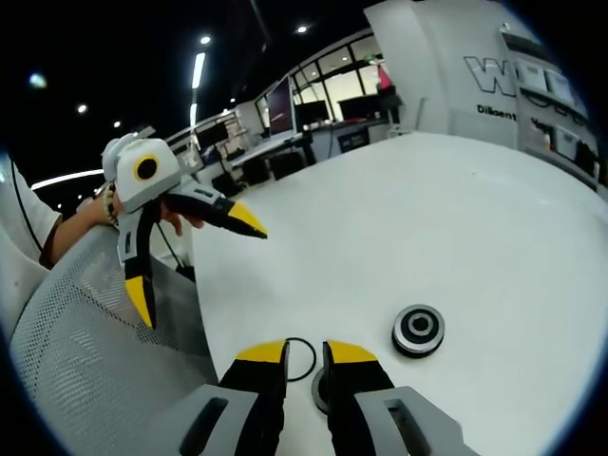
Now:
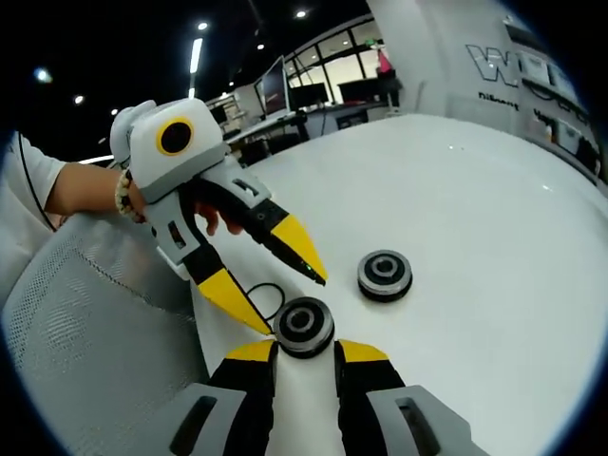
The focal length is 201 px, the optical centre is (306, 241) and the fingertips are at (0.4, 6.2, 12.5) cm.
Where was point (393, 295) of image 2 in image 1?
[427, 352]
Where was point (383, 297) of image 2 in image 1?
[417, 354]
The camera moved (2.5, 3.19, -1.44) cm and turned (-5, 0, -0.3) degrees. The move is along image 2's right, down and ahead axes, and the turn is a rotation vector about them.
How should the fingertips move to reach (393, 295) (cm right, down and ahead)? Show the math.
Match in image 1: (427, 352)
Lens distortion: too large to triangulate
Estimated depth ≈ 13.2 cm
Right of the camera ≈ 6.3 cm
Down from the camera ≈ 3.9 cm
Offset = (right, down, depth) - fingertips = (6.3, 3.9, 13.2) - (0.4, 6.2, 12.5) = (5.9, -2.3, 0.7) cm
Between the fingers? no
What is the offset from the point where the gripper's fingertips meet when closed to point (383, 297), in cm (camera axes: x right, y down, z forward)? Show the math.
Match in image 1: (417, 354)
Lens distortion: too large to triangulate
Estimated depth ≈ 13.5 cm
Right of the camera ≈ 5.6 cm
Down from the camera ≈ 4.1 cm
Offset = (right, down, depth) - fingertips = (5.6, 4.1, 13.5) - (0.4, 6.2, 12.5) = (5.2, -2.1, 1.0) cm
Between the fingers? no
